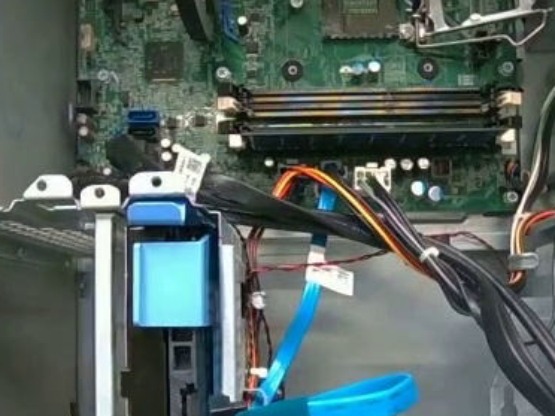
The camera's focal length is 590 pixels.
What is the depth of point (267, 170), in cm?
32.5
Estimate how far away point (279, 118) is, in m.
0.317
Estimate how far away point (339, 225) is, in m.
0.269
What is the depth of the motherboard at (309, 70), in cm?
32.7
